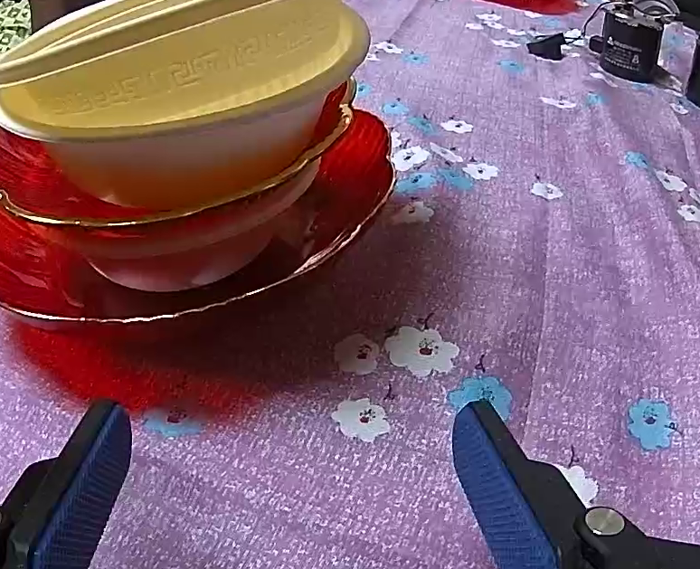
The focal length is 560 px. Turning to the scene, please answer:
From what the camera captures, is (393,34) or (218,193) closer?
(218,193)

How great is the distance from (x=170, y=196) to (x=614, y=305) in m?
0.194

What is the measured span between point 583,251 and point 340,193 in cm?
12.8

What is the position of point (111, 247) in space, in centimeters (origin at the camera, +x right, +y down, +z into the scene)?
(-8.0, -1.2, 17.5)

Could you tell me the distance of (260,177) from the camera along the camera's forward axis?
0.177 meters

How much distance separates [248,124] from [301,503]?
0.117 meters

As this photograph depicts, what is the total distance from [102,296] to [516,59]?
412mm

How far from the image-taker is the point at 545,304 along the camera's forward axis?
0.765ft

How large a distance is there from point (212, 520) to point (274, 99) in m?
0.130

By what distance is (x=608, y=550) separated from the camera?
0.237 ft

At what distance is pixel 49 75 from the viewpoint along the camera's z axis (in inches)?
5.06

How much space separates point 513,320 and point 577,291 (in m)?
0.042

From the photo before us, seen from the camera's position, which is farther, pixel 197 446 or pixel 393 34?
pixel 393 34

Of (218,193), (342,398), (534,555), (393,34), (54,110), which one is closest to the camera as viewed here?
(534,555)

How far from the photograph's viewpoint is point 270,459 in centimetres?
17.5

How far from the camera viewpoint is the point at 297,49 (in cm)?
15.8

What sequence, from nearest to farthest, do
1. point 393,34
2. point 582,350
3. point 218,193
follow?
point 218,193, point 582,350, point 393,34

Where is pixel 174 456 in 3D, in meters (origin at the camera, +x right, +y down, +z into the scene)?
(-0.057, 0.057, 0.171)

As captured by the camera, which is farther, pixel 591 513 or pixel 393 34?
pixel 393 34

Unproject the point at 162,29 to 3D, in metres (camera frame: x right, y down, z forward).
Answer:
(-0.046, -0.065, 0.124)

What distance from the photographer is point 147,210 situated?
0.178 metres

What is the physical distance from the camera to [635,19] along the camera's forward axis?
42.8cm

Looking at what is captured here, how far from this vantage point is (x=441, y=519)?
162mm
